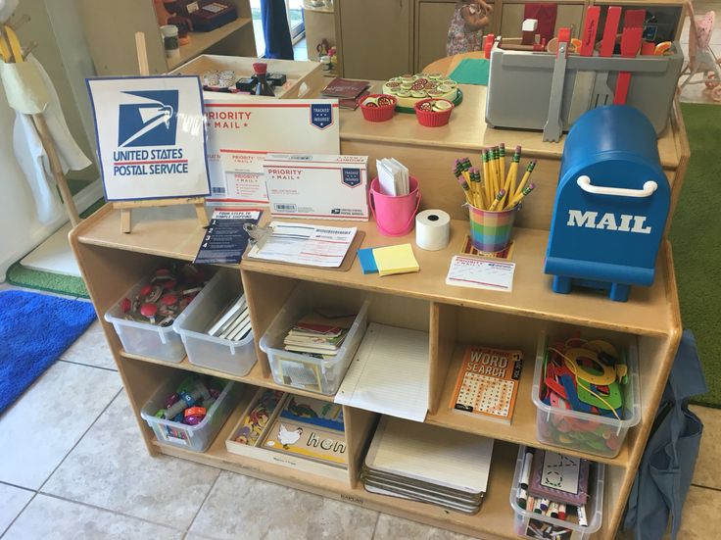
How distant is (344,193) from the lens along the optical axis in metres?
1.49

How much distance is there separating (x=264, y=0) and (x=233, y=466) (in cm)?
319

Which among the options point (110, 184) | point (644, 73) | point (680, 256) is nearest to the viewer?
point (644, 73)

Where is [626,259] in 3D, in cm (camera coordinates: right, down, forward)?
(52, -2, 117)

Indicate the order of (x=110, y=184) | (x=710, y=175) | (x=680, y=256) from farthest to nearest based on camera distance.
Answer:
(x=710, y=175), (x=680, y=256), (x=110, y=184)

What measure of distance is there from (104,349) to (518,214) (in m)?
1.75

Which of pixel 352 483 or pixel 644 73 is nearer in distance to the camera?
pixel 644 73

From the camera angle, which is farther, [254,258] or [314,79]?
[314,79]

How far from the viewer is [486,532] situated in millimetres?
1658

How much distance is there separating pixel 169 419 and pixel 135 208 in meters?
0.68

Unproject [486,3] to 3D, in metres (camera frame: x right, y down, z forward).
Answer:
(0.75, -1.59, 3.60)

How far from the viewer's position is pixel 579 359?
4.96 feet

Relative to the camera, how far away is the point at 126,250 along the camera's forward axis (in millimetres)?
1643

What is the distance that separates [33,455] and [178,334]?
0.81 metres

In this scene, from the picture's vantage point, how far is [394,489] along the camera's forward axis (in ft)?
5.61

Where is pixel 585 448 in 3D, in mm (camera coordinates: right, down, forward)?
(514, 408, 1378)

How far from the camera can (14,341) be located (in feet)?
8.00

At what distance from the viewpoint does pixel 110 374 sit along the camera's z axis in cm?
230

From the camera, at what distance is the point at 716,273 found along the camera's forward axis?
8.54 feet

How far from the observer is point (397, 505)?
5.63ft

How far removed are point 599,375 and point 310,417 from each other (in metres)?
0.91

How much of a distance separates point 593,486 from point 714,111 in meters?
3.43

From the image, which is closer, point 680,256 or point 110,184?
point 110,184
